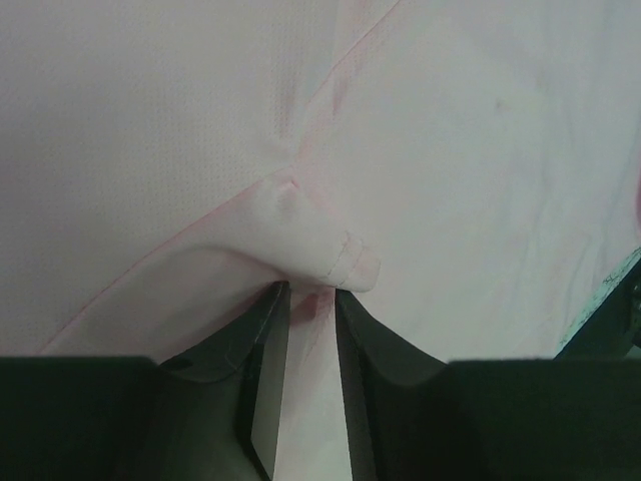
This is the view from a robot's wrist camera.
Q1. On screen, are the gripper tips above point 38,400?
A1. yes

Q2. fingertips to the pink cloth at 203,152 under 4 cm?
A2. no

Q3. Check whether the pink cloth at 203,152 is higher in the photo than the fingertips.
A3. yes

